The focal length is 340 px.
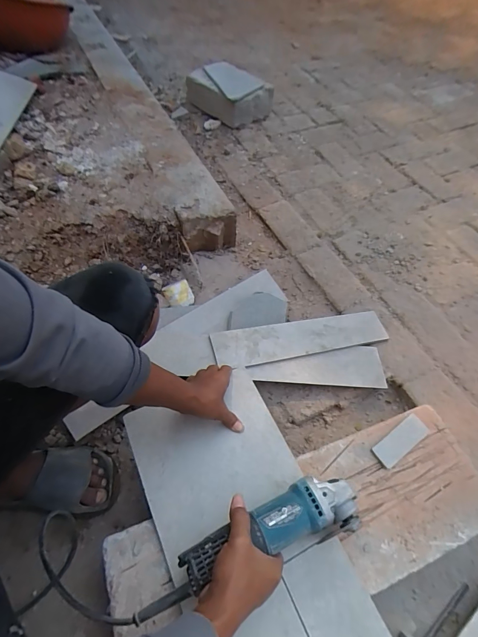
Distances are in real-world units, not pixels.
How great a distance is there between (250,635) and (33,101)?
1.555 meters

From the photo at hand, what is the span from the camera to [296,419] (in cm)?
69.6

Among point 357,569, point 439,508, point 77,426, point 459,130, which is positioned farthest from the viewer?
point 459,130

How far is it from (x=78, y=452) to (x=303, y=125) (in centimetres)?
139.7

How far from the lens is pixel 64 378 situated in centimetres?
35.2

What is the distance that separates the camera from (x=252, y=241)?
1.011 m

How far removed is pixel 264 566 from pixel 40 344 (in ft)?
1.162

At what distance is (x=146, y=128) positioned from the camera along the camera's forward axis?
3.644 ft

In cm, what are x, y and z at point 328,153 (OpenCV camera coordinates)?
(33.1, -60.9, 125.2)

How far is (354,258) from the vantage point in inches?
36.95

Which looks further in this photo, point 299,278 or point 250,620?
point 299,278

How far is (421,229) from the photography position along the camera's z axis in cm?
101.7

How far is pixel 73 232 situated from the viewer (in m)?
0.842

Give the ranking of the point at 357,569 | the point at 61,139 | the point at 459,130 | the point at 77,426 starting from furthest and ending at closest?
1. the point at 459,130
2. the point at 61,139
3. the point at 77,426
4. the point at 357,569

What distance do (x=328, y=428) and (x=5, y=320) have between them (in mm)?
612

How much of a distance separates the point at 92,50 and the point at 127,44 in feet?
2.211

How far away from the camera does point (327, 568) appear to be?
1.557 feet

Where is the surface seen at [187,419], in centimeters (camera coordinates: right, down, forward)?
(-8.9, 17.5, 58.8)

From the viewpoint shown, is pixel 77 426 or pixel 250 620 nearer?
pixel 250 620

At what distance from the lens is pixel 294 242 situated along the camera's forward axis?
0.973 metres

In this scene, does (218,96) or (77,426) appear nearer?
(77,426)

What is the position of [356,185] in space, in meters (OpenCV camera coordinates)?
(0.398, -0.453, 1.152)

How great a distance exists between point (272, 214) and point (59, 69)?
1.087m
